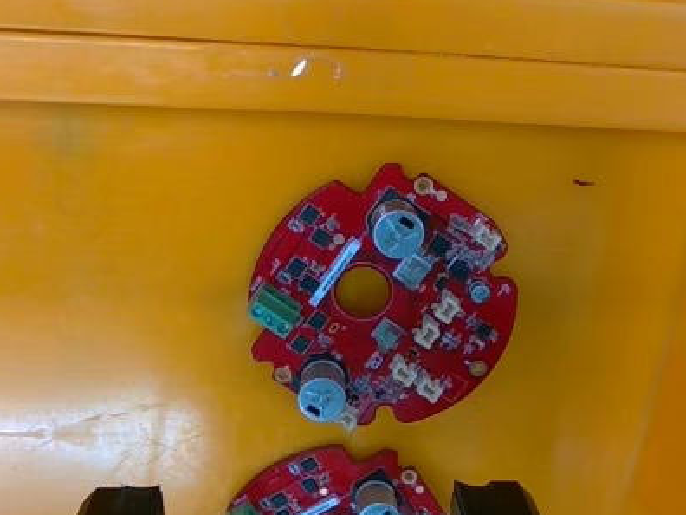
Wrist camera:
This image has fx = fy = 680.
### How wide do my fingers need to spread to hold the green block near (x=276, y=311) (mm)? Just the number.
17

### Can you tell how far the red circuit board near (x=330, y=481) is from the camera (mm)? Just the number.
263

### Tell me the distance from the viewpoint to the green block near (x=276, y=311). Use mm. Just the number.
226

